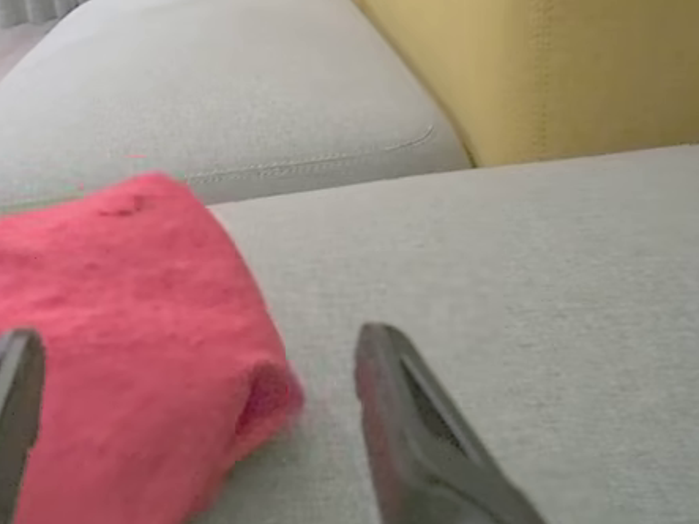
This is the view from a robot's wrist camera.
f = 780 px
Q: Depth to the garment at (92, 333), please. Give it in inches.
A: 9.0 in
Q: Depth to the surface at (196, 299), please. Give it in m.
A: 0.255 m
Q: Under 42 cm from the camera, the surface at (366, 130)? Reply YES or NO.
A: NO
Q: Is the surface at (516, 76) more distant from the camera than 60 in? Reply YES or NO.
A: NO
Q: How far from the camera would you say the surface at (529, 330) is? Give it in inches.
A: 13.1 in
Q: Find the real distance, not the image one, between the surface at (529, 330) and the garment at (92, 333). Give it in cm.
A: 18.2 cm
